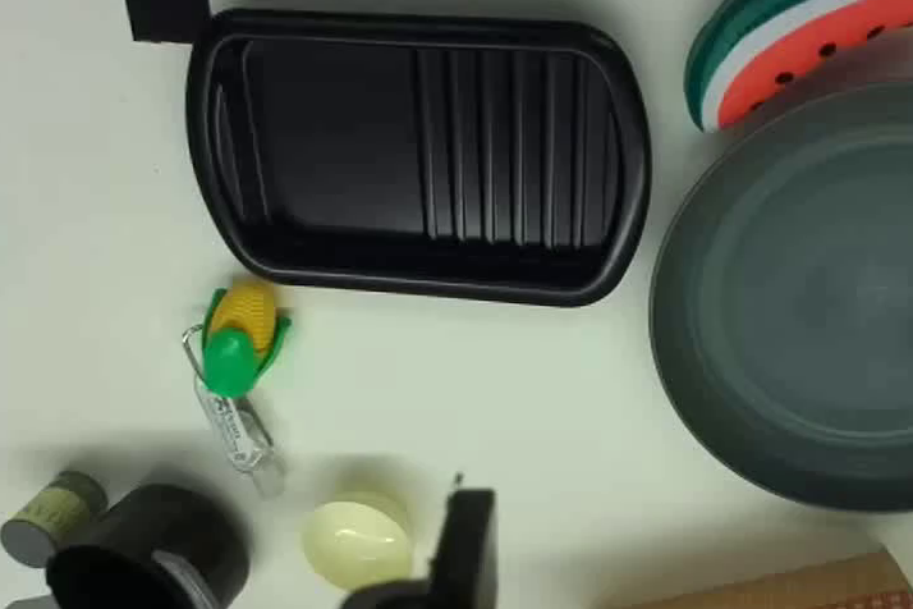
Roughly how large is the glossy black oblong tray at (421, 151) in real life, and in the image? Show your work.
Physical size: about 25.6 cm
Edges: (191, 149), (648, 167)
Apparent size = sqrt((648 - 191)^2 + (167 - 149)^2) = 457 px
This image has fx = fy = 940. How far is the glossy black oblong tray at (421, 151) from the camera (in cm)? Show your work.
Depth = focal length * physical size / apparent size = 940 * 25.6 / 457 = 52.7 cm
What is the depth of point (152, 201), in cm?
57.6
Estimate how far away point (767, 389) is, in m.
0.562
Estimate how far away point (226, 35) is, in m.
0.488
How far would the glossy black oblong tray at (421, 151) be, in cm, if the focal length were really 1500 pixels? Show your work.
Depth = focal length * physical size / apparent size = 1500 * 25.6 / 457 = 84.0 cm
